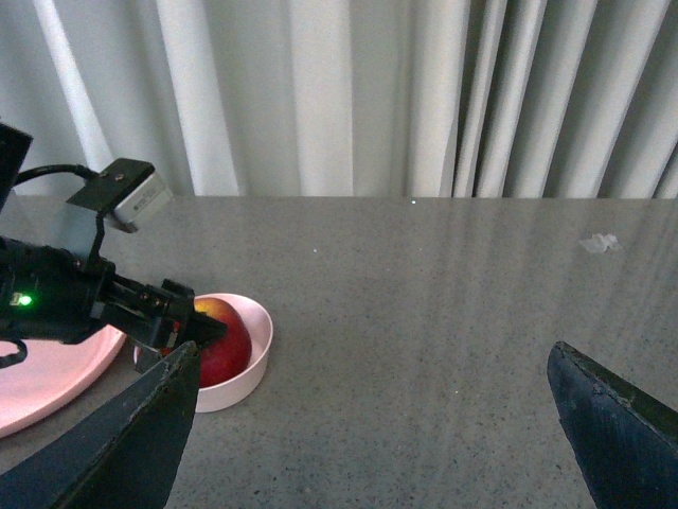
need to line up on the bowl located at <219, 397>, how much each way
104 millimetres to the left / 195 millimetres down.
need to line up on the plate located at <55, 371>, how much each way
274 millimetres to the left / 217 millimetres down.
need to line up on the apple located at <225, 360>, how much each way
103 millimetres to the left / 176 millimetres down.
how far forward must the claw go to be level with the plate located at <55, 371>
209 millimetres.
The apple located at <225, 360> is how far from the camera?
348 millimetres.
